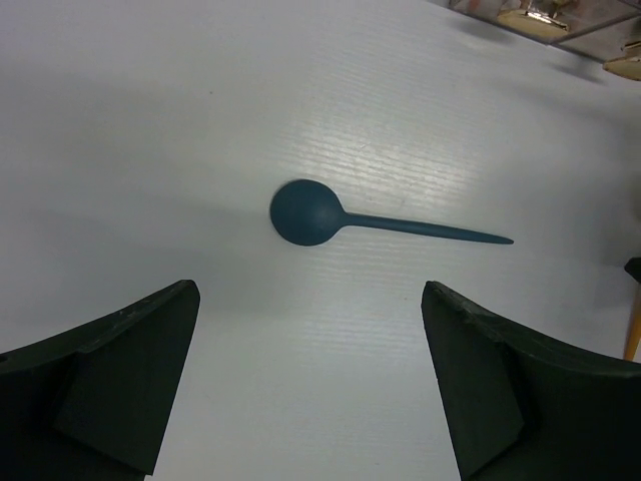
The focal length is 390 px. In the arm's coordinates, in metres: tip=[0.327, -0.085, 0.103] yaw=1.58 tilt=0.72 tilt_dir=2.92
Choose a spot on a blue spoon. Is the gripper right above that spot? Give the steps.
Blue spoon: pixel (307, 214)
Where the gripper would land: (282, 241)
Error right in the picture: about 0.015 m
Error up in the picture: about 0.018 m
Picture right, in the arm's axes = (cos(yaw), sin(yaw)) = (cos(1.58), sin(1.58)) = (-0.009, 1.000)
Picture up, in the arm's axes = (-sin(yaw), cos(yaw)) = (-1.000, -0.009)
Move = error right * picture right + error up * picture up = 0.015 * (-0.009, 1.000) + 0.018 * (-1.000, -0.009) = (-0.018, 0.015) m
Target = tip + move = (0.327, -0.085) + (-0.018, 0.015) = (0.309, -0.070) m
Distance to move = sqrt((-0.018)^2 + 0.015^2) = 0.023 m
Lined up (within 0.02 m)? 0.023 >= 0.02, so no
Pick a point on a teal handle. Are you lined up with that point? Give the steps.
Teal handle: pixel (355, 219)
Where the gripper would land: (282, 241)
Error right in the picture: about 0.047 m
Error up in the picture: about 0.014 m
Picture right, in the arm's axes = (cos(yaw), sin(yaw)) = (cos(1.58), sin(1.58)) = (-0.009, 1.000)
Picture up, in the arm's axes = (-sin(yaw), cos(yaw)) = (-1.000, -0.009)
Move = error right * picture right + error up * picture up = 0.047 * (-0.009, 1.000) + 0.014 * (-1.000, -0.009) = (-0.014, 0.047) m
Target = tip + move = (0.327, -0.085) + (-0.014, 0.047) = (0.313, -0.038) m
Distance to move = sqrt((-0.014)^2 + 0.047^2) = 0.049 m
Lined up (within 0.02 m)? 0.049 >= 0.02, so no
